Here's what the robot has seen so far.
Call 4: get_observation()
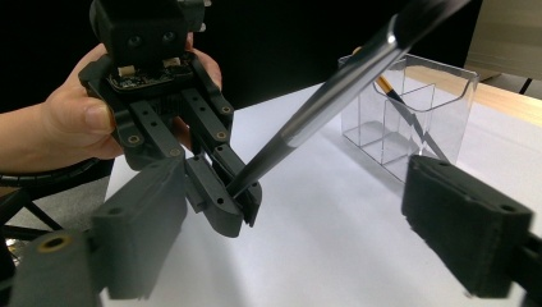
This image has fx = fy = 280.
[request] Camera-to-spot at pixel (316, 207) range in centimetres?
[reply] 27.2cm
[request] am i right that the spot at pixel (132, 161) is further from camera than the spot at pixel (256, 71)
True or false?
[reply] False
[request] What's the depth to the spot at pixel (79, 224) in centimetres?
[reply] 133.8cm
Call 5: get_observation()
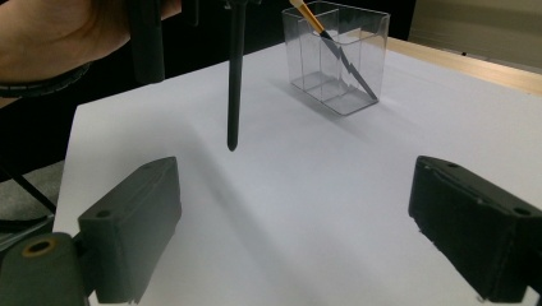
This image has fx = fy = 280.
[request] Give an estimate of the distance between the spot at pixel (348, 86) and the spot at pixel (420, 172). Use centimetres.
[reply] 23.2cm
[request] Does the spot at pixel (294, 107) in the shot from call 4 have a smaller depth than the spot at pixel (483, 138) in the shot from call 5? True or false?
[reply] False
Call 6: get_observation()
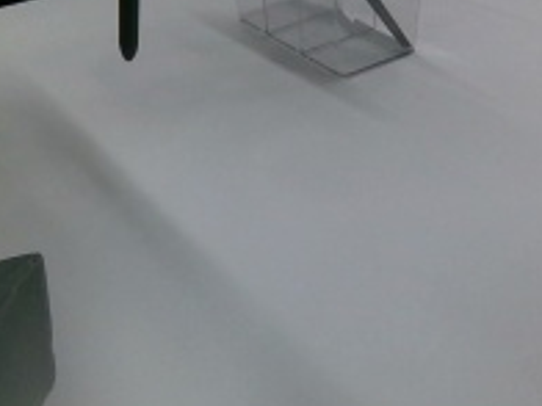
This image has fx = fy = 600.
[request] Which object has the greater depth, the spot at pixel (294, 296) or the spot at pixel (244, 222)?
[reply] The spot at pixel (244, 222)
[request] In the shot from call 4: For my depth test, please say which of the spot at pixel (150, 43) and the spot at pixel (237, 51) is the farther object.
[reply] The spot at pixel (237, 51)
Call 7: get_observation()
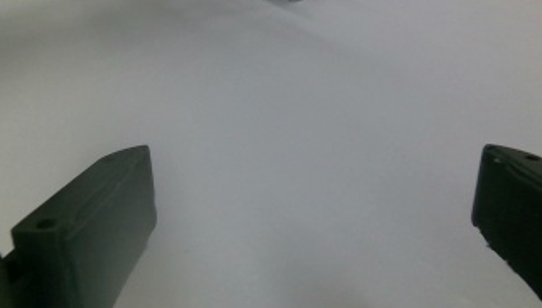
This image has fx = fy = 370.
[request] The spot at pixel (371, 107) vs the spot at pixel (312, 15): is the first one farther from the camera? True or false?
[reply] False
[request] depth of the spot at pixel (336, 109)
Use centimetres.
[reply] 23.7cm
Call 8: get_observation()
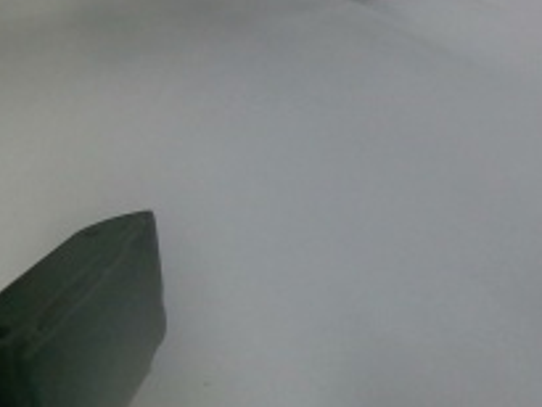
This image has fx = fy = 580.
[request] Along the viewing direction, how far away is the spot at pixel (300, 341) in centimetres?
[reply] 17.9cm
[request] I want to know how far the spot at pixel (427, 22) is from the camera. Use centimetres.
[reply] 34.1cm
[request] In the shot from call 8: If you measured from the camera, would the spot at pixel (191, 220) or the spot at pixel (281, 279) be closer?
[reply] The spot at pixel (281, 279)
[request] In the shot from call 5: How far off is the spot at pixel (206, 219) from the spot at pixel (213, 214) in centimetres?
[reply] 0.8cm
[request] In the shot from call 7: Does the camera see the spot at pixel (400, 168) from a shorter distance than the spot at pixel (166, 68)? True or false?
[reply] True
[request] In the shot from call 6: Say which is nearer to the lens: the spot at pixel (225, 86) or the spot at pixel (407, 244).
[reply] The spot at pixel (407, 244)
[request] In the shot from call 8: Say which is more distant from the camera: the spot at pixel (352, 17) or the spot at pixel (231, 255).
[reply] The spot at pixel (352, 17)
